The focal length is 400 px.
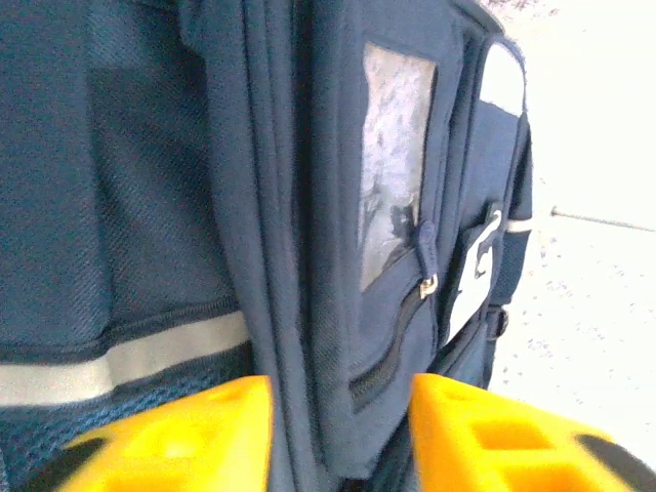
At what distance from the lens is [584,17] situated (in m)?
0.30

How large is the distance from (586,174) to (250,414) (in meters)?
0.61

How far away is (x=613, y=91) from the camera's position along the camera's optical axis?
36.4cm

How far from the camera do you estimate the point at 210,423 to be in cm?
7.0

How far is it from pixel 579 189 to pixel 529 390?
359 mm

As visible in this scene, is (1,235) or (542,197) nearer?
(1,235)

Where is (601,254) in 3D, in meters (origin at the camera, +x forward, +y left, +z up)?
(0.702, -0.473, -0.014)

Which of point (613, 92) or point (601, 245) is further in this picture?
point (601, 245)

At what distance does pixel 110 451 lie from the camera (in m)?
0.06

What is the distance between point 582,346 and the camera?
68.1 cm

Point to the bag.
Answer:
[154,155]

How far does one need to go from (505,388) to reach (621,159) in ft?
1.46

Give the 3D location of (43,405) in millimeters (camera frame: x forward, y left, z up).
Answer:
(88, 64, -35)

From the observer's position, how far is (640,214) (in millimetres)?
626

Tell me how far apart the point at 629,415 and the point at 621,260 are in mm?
250

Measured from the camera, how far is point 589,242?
71.7 cm

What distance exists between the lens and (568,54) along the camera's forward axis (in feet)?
1.11

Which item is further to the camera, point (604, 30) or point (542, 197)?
point (542, 197)
